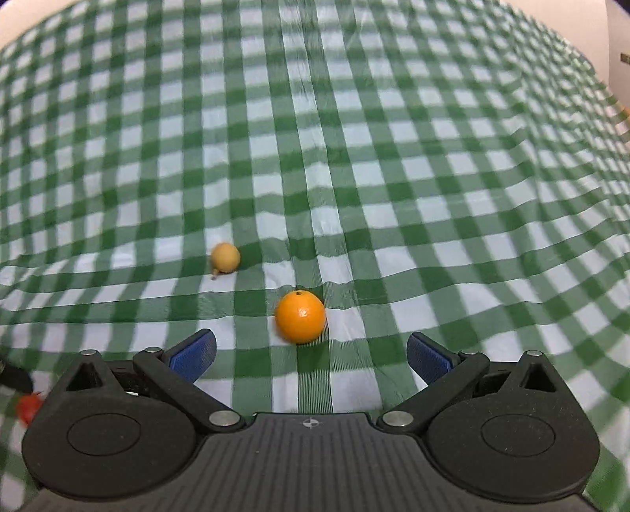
Q: how about the orange at column 300, row 317, is it farther than 50 cm from the camera
A. No
B. Yes
A: A. No
Q: Calculate the distance from the spot at pixel column 222, row 135 to the orange at column 300, row 317.
A. 26.2 cm
B. 56.2 cm
A: A. 26.2 cm
Q: Please estimate how far the spot at pixel column 201, row 349 lies from the spot at pixel column 84, row 393.
A. 3.0 cm
B. 6.1 cm
A: B. 6.1 cm
Q: What depth would a depth sensor at the camera report for the spot at pixel column 509, row 255?
A. 25.5 cm
B. 12.1 cm
C. 5.7 cm
A: A. 25.5 cm
Q: What is the Euclidean distance between the spot at pixel column 182, row 307 and the spot at pixel column 445, row 205?
A. 28.6 cm
B. 45.5 cm
A: A. 28.6 cm
Q: How far does the spot at pixel column 195, row 170 sit from the spot at pixel column 509, row 255?
A. 37.0 cm
B. 163.3 cm
C. 343.0 cm
D. 77.7 cm
A: A. 37.0 cm
